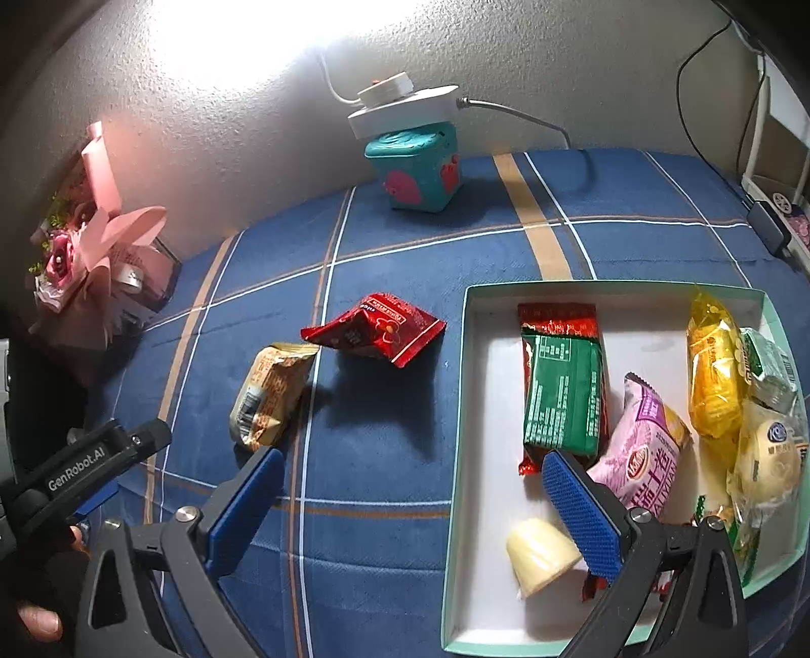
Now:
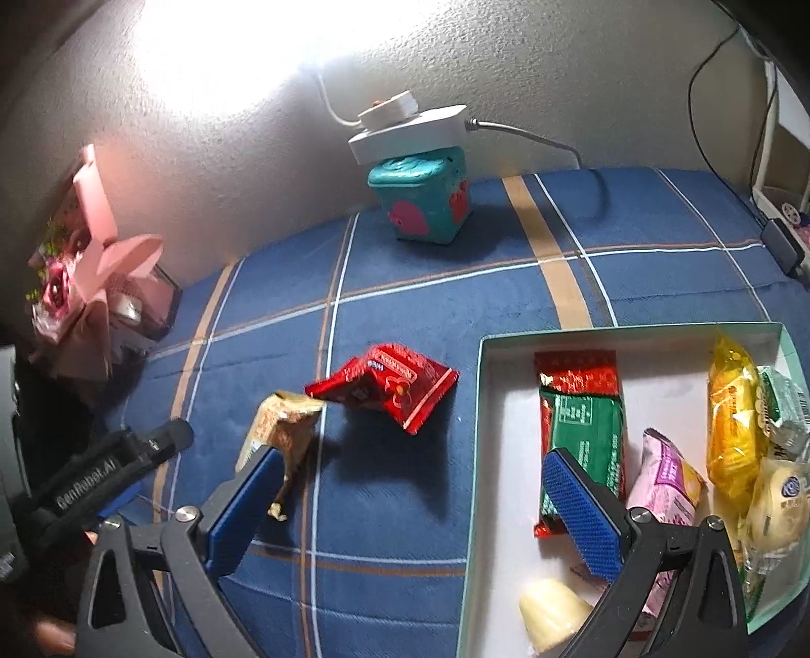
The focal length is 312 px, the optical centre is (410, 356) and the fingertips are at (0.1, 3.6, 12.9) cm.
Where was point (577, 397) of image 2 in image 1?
[557, 337]
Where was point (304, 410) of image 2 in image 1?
[298, 355]
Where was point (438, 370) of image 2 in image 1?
[426, 319]
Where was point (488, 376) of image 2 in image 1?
[473, 324]
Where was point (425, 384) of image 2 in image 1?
[413, 329]
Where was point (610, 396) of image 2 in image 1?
[589, 338]
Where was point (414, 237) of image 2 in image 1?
[407, 206]
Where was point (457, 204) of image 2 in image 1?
[448, 175]
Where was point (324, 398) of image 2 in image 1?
[318, 342]
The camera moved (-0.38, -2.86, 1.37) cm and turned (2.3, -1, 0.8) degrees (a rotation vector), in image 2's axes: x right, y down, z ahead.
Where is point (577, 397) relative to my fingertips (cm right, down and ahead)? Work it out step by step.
Same point in image 1: (557, 337)
Lens distortion: too large to triangulate
Depth ≈ 15.7 cm
Right of the camera ≈ 9.5 cm
Down from the camera ≈ 2.3 cm
From the fingertips = (right, down, depth) - fingertips = (9.5, 2.3, 15.7) - (0.1, 3.6, 12.9) = (9.4, -1.3, 2.8) cm
Between the fingers? no
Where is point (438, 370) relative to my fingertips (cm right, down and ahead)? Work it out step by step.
Same point in image 1: (426, 319)
Lens distortion: small
With the camera's turn undone = (426, 319) rotated by (-2.3, 1, -0.8) degrees = (431, 331)
Parallax in y = 331 - 370 = -39 px
Pixels from centre = 331 - 356 = -25 px
Depth = (focal length × move down - pixels from centre × move ahead) / parallax = (312 × (-2.86) - (-25) × 1.37) / (-39) = (-892.32 - (-34.25)) / (-39) = -858.07 / (-39) = 22.0 cm
Right of the camera = (x - centre x) × depth / focal length = (438 - 410) × 22.0 / 312 = 2.0 cm
Down from the camera = (y - centre y) × depth / focal length = (370 - 356) × 22.0 / 312 = 1.0 cm
From the fingertips = (right, down, depth) - fingertips = (2.0, 1.0, 22.0) - (0.1, 3.6, 12.9) = (1.9, -2.6, 9.1) cm
Between the fingers? no
